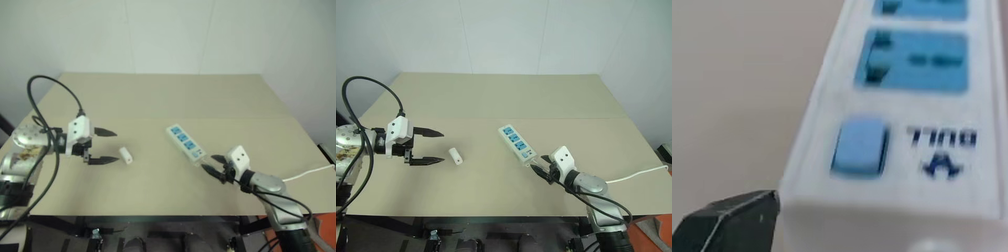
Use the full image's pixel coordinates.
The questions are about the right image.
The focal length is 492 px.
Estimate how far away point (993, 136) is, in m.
0.137
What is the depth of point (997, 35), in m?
0.177
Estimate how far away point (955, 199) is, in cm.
12.2
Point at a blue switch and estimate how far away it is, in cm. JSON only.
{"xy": [858, 146], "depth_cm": 12.8}
